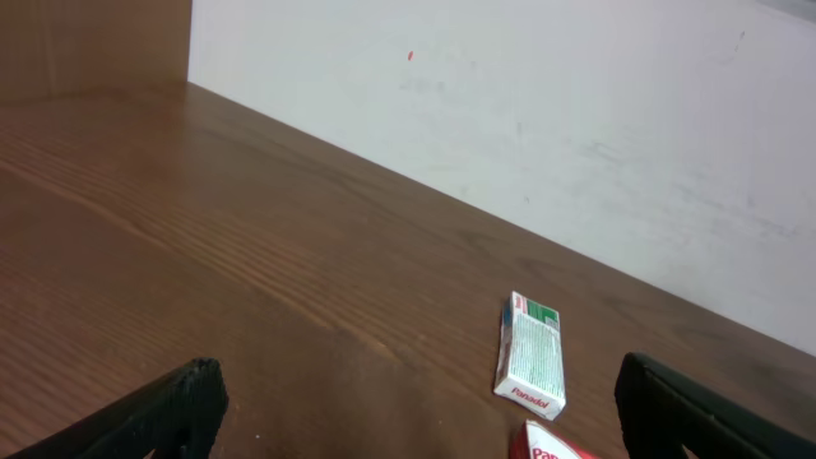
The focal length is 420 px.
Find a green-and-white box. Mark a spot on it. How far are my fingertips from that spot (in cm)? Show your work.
Where the fingertips would meet: at (406, 377), depth ≈ 9.5 cm
Green-and-white box: at (531, 364), depth ≈ 32.8 cm
Ahead = object depth − fingertip depth = 32.8 − 9.5 = 23.3 cm
Right of the fingertips ≈ 9.6 cm
Down from the fingertips ≈ 7.2 cm
Distance = √(ahead² + right² + down²) = √(23.3² + 9.6² + 7.2²) = 26.2 cm
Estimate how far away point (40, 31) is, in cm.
46.2
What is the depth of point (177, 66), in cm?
65.3
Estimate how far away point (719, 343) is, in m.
0.522
